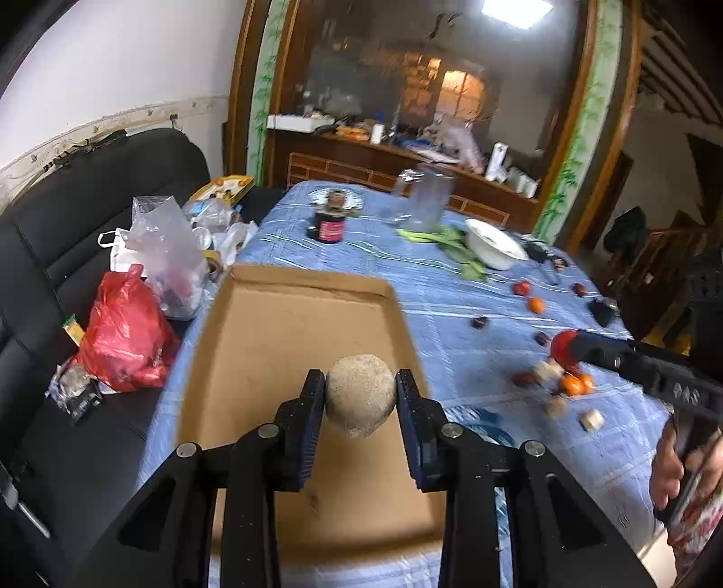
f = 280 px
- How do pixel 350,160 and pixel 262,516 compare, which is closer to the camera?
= pixel 262,516
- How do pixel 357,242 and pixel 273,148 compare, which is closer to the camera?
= pixel 357,242
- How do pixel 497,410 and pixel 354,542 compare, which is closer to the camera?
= pixel 354,542
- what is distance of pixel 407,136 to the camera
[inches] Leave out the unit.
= 42.4
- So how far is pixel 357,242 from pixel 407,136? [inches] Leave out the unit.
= 35.8
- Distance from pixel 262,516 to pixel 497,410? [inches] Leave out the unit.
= 12.0
